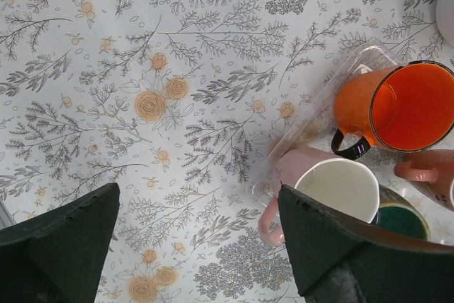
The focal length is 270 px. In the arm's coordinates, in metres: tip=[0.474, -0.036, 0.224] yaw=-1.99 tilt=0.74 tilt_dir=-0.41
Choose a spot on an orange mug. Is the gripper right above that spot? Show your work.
Orange mug: pixel (398, 103)
Spot straight below the gripper: (199, 146)
Gap right in the picture ≈ 0.244 m
Gap up in the picture ≈ 0.057 m
Picture right, in the arm's axes = (cos(yaw), sin(yaw)) = (cos(-1.99), sin(-1.99)) = (-0.407, -0.913)
Picture up, in the arm's axes = (-sin(yaw), cos(yaw)) = (0.913, -0.407)
Move = gap right * picture right + gap up * picture up = 0.244 * (-0.407, -0.913) + 0.057 * (0.913, -0.407) = (-0.047, -0.246) m
New position = tip + move = (0.474, -0.036) + (-0.047, -0.246) = (0.427, -0.282) m
Length of the move = sqrt((-0.047)^2 + (-0.246)^2) = 0.250 m
Lined up (within 0.02 m)? 0.250 >= 0.02, so no
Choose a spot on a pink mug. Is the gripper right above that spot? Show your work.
Pink mug: pixel (331, 178)
Spot straight below the gripper: (199, 146)
Gap right in the picture ≈ 0.151 m
Gap up in the picture ≈ -0.028 m
Picture right, in the arm's axes = (cos(yaw), sin(yaw)) = (cos(-1.99), sin(-1.99)) = (-0.407, -0.913)
Picture up, in the arm's axes = (-sin(yaw), cos(yaw)) = (0.913, -0.407)
Move = gap right * picture right + gap up * picture up = 0.151 * (-0.407, -0.913) + (-0.028) * (0.913, -0.407) = (-0.087, -0.126) m
New position = tip + move = (0.474, -0.036) + (-0.087, -0.126) = (0.387, -0.162) m
Length of the move = sqrt((-0.087)^2 + (-0.126)^2) = 0.153 m
Lined up (within 0.02 m)? 0.153 >= 0.02, so no
